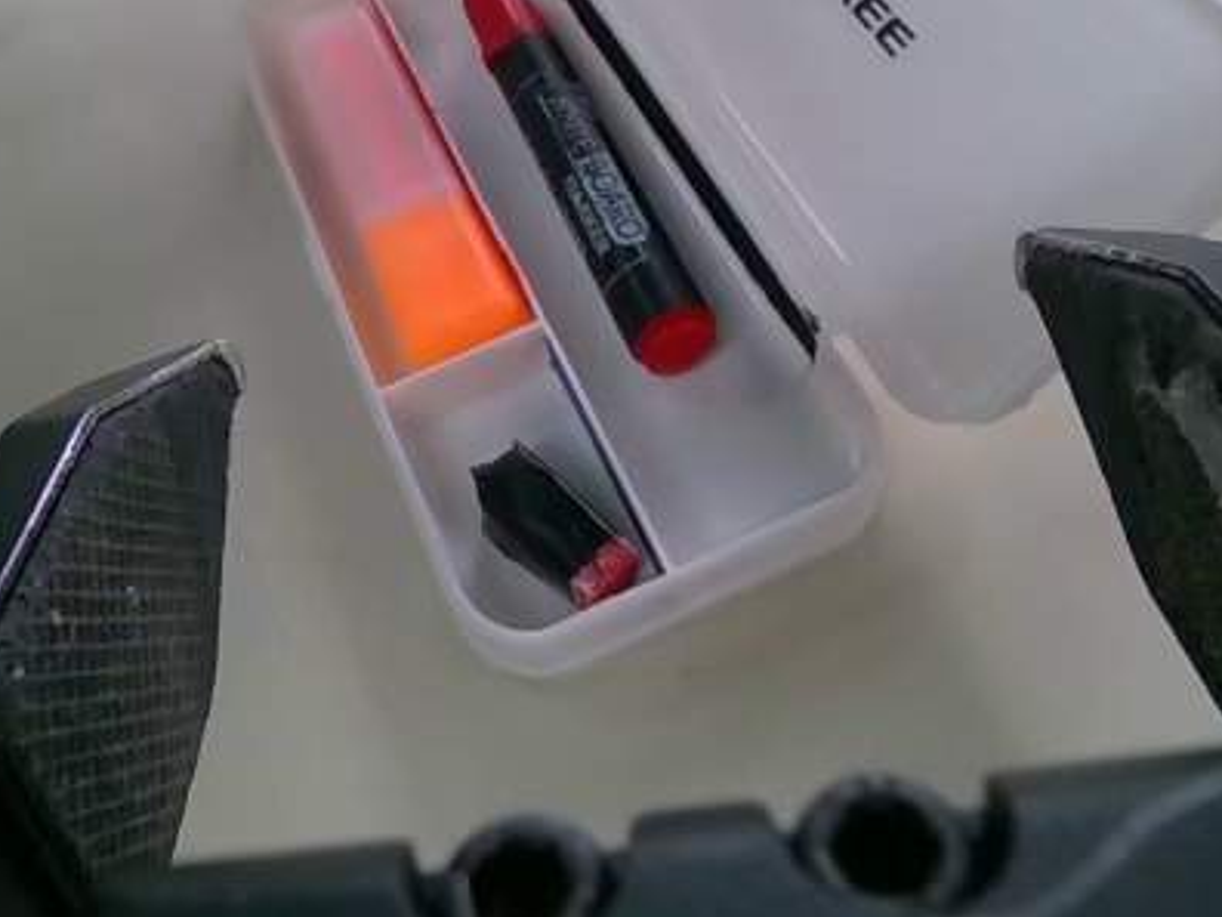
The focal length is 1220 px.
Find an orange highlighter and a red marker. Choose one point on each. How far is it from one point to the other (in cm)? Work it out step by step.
Orange highlighter: pixel (442, 288), depth: about 24.5 cm
Red marker: pixel (649, 291), depth: about 23.9 cm
Gap across the image: about 4.1 cm
Depth gap = 24.5 - 23.9 = 0.6 cm
Distance = sqrt(gap across the image^2 + depth gap^2) = sqrt(4.1^2 + 0.6^2) = 4.1 cm
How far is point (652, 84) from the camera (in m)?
0.275
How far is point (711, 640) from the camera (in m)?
0.213
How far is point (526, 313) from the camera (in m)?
0.243
